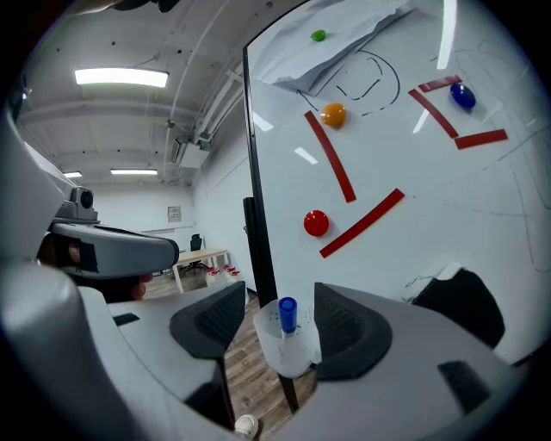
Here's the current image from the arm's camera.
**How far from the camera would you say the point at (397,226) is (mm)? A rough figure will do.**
93 mm

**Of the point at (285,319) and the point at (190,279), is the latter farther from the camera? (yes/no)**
yes

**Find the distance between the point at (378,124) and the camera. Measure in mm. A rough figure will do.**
93 mm

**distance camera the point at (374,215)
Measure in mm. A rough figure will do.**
107 mm

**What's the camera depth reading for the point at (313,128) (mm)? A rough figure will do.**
139 mm

